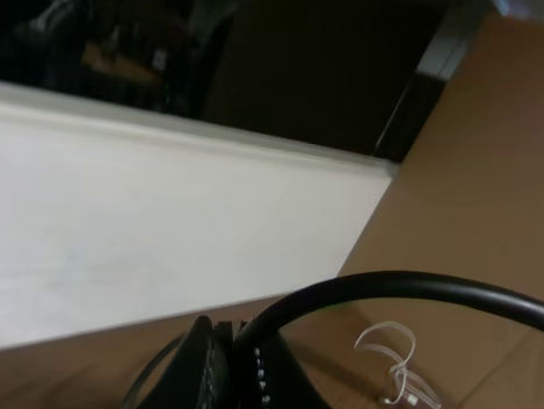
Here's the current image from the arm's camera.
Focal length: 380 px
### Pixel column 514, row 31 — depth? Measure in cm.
81.9 cm

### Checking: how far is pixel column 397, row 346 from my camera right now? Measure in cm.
99.6 cm

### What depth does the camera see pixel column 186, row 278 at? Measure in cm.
69.9 cm

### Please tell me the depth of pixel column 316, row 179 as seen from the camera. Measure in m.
0.794 m

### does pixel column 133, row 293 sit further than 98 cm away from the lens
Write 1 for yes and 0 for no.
0

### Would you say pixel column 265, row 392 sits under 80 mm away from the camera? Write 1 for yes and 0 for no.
1

